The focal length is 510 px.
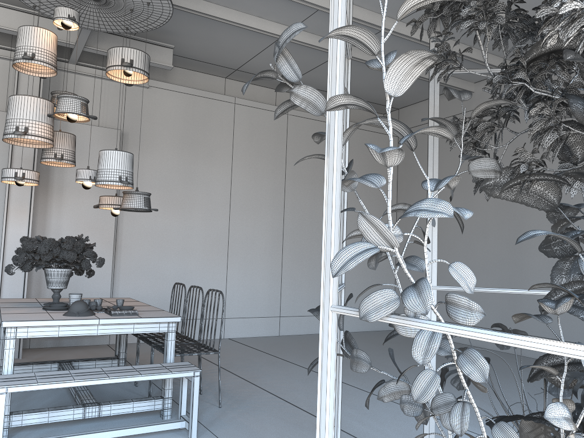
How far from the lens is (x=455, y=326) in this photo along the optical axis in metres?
1.10

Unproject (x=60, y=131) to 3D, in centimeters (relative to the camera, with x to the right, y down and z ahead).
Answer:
(-223, -84, 487)

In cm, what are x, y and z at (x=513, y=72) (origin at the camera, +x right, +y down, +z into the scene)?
(88, -58, 200)

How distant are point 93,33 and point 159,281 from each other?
3492 millimetres

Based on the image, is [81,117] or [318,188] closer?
[81,117]

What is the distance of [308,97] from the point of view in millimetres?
1814

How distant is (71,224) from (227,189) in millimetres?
2403

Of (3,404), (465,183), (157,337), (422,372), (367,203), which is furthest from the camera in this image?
(367,203)

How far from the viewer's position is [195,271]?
25.4 feet

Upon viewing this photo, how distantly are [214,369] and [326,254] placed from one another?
4.58 meters

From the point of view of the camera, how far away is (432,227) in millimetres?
2525

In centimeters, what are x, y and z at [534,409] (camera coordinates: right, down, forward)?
(221, 173, 460)

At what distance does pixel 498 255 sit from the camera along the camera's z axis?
25.7 feet

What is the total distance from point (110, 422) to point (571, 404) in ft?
10.9

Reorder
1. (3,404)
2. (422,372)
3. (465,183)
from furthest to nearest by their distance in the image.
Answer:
(465,183)
(3,404)
(422,372)

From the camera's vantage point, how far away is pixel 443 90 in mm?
1932

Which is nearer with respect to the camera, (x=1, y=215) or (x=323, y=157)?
(x=323, y=157)

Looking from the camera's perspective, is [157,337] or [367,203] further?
[367,203]

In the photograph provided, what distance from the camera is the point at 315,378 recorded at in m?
5.46

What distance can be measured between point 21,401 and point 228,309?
12.9 ft

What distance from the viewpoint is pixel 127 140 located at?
7316 mm

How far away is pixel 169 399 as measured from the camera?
395 cm

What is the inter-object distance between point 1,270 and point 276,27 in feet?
14.6
